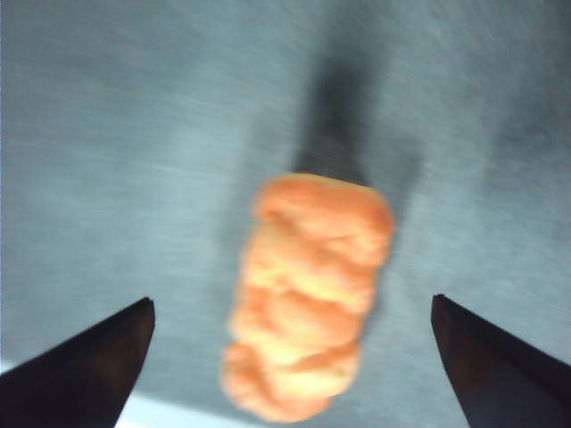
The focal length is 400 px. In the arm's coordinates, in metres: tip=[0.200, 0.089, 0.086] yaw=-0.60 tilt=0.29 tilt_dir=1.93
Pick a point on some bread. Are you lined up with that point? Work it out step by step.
Bread: at (308, 294)
Spot straight below the gripper: (310, 280)
Error right in the image ≈ 0.000 m
Error up in the image ≈ -0.006 m
Image right, in the arm's axes = (cos(yaw), sin(yaw)) = (cos(-0.60), sin(-0.60)) = (0.825, -0.565)
Image up, in the arm's axes = (-sin(yaw), cos(yaw)) = (0.565, 0.825)
Move = error right * image right + error up * image up = 0.000 * (0.825, -0.565) + (-0.006) * (0.565, 0.825) = (-0.003, -0.005) m
New position = tip + move = (0.200, 0.089) + (-0.003, -0.005) = (0.197, 0.084) m
Length of the move = sqrt((-0.003)^2 + (-0.005)^2) = 0.006 m
Lined up (within 0.02 m)? 0.006 < 0.02, so yes
